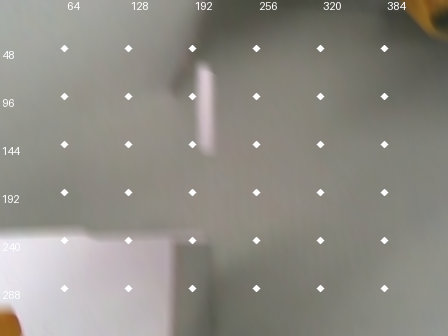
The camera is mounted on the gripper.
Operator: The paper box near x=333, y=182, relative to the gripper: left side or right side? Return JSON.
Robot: {"result": "right"}
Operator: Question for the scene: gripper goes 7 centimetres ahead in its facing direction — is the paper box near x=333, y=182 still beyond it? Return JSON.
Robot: {"result": true}
